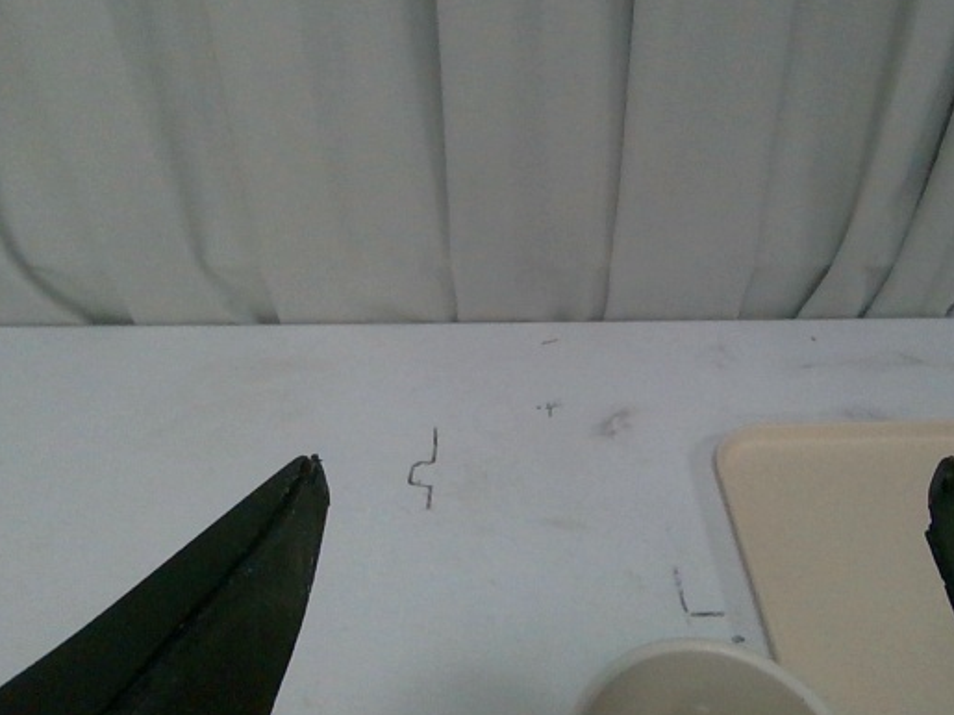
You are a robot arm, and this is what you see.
(1) Which way to the mug at (x=695, y=695) from the tool tip, left or right?
Solution: right
(2) Along the approach axis, how far is the mug at (x=695, y=695) ahead of the jaws? No need to be exact. Don't use digits.
Solution: eight centimetres
(3) Using the camera on the wrist, should the hand be nudged up or down to point right at the mug at (x=695, y=695)?
Solution: down
